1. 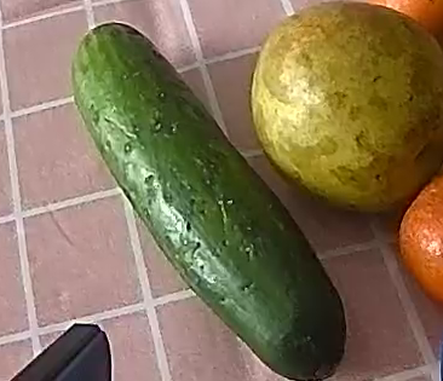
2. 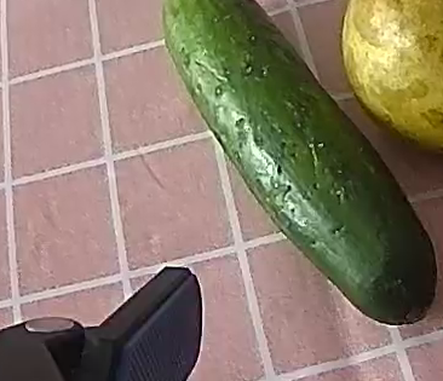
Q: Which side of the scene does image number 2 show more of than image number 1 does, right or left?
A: left
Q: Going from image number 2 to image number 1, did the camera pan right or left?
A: right
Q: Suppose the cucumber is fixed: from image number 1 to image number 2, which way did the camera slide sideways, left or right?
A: left
